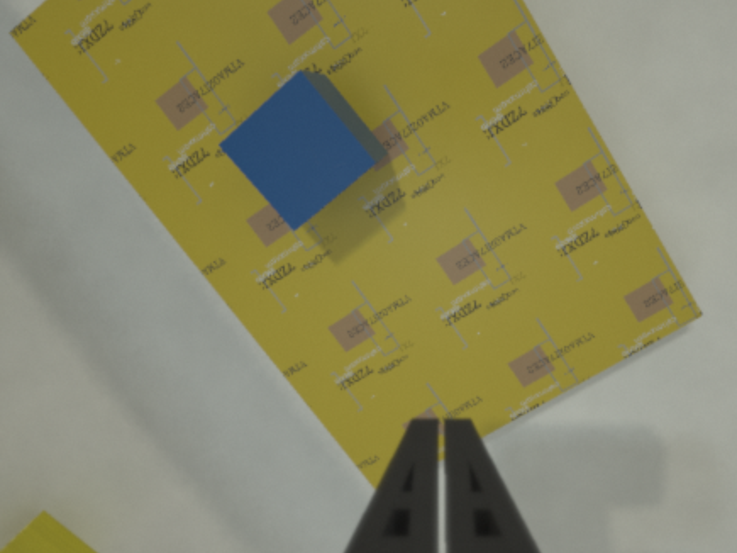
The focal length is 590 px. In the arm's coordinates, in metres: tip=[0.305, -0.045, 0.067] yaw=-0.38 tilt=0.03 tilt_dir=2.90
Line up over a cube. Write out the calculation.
Cube: at (304, 146)
Where the gripper would land: (451, 244)
Offset right in the picture ~ -0.046 m
Offset up in the picture ~ 0.040 m
Picture right, in the arm's axes = (cos(yaw), sin(yaw)) = (cos(-0.38), sin(-0.38)) = (0.929, -0.371)
Picture up, in the arm's axes = (-sin(yaw), cos(yaw)) = (0.371, 0.929)
Move = offset right * picture right + offset up * picture up = -0.046 * (0.929, -0.371) + 0.040 * (0.371, 0.929) = (-0.028, 0.054) m
New position = tip + move = (0.305, -0.045) + (-0.028, 0.054) = (0.277, 0.009) m
Length of the move = sqrt((-0.028)**2 + 0.054**2) = 0.061 m
Lined up before the move (within 0.02 m)? 0.061 >= 0.02, so no
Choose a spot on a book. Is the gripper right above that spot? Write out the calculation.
Book: at (426, 243)
Where the gripper would land: (451, 244)
Offset right in the picture ~ -0.010 m
Offset up in the picture ~ 0.001 m
Picture right, in the arm's axes = (cos(yaw), sin(yaw)) = (cos(-0.38), sin(-0.38)) = (0.929, -0.371)
Picture up, in the arm's axes = (-sin(yaw), cos(yaw)) = (0.371, 0.929)
Move = offset right * picture right + offset up * picture up = -0.010 * (0.929, -0.371) + 0.001 * (0.371, 0.929) = (-0.009, 0.005) m
New position = tip + move = (0.305, -0.045) + (-0.009, 0.005) = (0.296, -0.040) m
Length of the move = sqrt((-0.009)**2 + 0.005**2) = 0.010 m
Lined up (within 0.02 m)? 0.010 < 0.02, so yes
